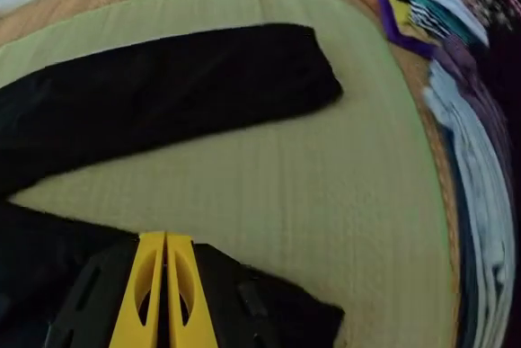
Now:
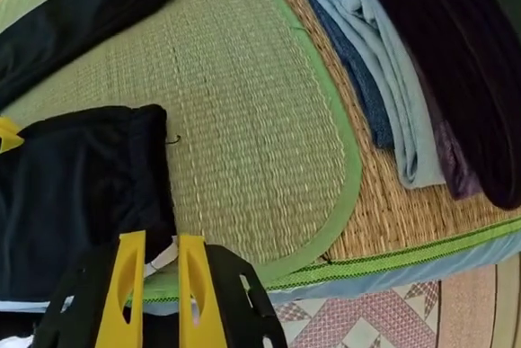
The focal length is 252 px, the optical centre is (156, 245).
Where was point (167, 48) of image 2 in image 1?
[345, 207]
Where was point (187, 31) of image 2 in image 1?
[365, 192]
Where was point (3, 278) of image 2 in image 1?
out of view
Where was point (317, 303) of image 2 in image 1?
out of view
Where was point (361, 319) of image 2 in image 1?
out of view
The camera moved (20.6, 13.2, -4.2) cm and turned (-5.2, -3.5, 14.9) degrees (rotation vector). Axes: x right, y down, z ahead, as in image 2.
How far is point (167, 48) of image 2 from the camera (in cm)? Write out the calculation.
In image 1: (345, 207)
Lens distortion: too large to triangulate
Depth by eye: about 27.4 cm
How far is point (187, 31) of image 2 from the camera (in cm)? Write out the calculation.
In image 1: (365, 192)
Lens distortion: too large to triangulate
Depth by eye: about 26.5 cm
